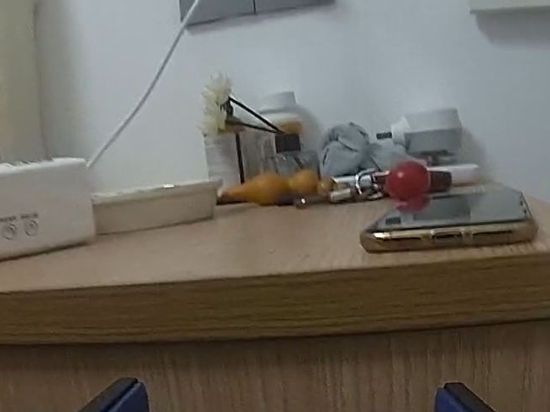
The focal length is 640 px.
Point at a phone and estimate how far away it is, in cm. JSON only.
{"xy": [481, 217], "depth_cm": 24.8}
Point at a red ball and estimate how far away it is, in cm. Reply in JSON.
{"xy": [415, 175], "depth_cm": 45.6}
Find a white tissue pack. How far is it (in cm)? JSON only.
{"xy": [6, 209], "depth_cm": 36.0}
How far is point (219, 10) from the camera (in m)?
0.668
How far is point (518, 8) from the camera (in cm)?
59.3
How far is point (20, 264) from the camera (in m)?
0.337
